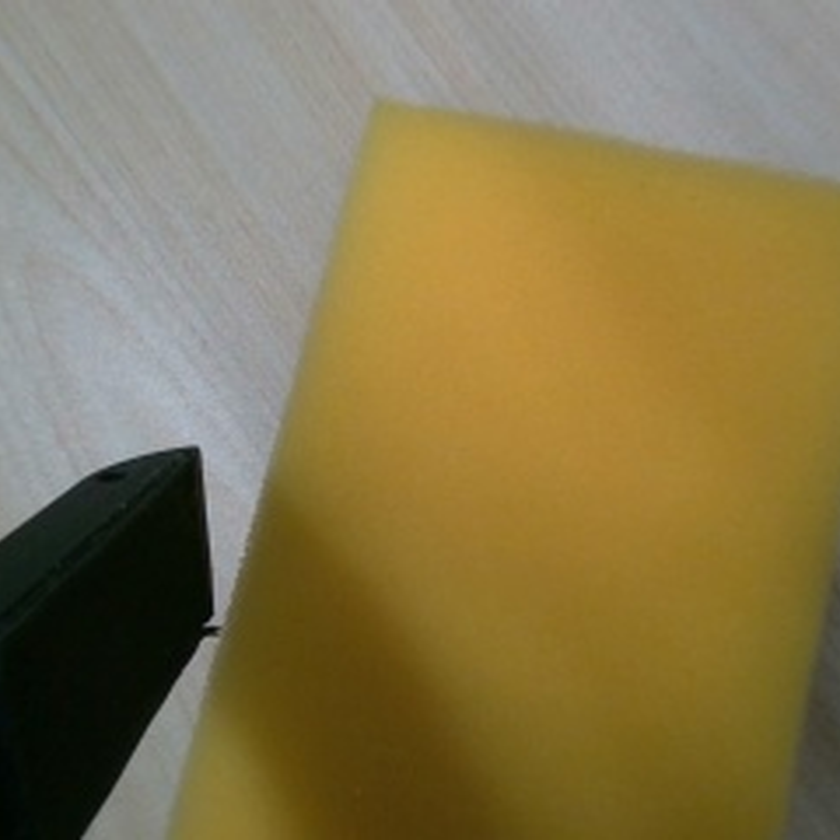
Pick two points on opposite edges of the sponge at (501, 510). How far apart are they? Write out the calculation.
Physical size ~ 7.0 cm
Endpoints: (276, 465), (828, 576)
Apparent size = sqrt((828 - 276)**2 + (576 - 465)**2) = 563 px
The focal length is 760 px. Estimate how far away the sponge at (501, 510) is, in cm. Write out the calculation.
Distance from the camera = focal length * physical size / apparent size = 760 * 7.0 / 563 = 9.4 cm
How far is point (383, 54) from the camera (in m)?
0.134
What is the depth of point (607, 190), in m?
0.098
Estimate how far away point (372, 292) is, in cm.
10.0
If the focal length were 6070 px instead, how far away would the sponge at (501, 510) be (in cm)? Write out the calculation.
Distance from the camera = focal length * physical size / apparent size = 6070 * 7.0 / 563 = 75.5 cm
